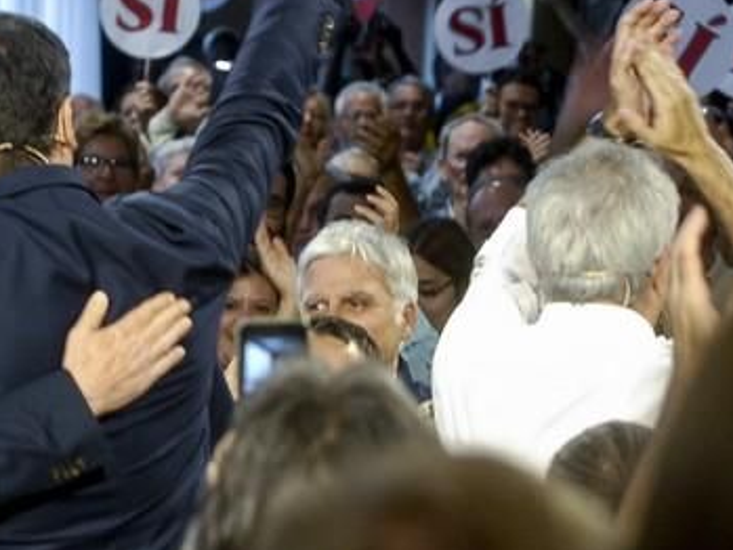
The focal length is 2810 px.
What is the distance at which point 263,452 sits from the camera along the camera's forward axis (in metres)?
2.11

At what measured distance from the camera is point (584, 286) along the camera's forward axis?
11.7 ft

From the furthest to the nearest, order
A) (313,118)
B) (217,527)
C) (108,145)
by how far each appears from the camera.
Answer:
(313,118), (108,145), (217,527)

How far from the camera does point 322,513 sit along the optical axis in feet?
4.11

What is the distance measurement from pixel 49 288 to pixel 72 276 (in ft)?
0.11

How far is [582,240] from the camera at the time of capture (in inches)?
140

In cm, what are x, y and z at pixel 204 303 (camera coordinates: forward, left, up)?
(358, 21, -4)

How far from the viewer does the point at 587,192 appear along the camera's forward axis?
3.57m

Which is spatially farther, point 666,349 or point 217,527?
point 666,349

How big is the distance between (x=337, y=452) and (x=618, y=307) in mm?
1504

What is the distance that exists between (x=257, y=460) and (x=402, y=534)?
88 cm

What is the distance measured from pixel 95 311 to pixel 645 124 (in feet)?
2.31

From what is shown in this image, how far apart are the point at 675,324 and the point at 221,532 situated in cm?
63

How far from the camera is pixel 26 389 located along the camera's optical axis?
3.37 metres

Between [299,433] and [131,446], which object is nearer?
[299,433]

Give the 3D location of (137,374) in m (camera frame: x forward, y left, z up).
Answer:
(3.36, 0.27, -0.12)

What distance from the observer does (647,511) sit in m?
1.24

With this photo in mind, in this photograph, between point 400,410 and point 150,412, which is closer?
point 400,410

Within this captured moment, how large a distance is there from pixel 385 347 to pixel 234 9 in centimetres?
1697

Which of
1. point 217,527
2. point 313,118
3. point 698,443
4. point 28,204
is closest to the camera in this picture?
point 698,443

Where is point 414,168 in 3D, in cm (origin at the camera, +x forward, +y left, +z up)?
(1152, -20, 44)

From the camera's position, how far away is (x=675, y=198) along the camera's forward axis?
364cm

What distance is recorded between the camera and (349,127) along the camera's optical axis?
34.1 ft
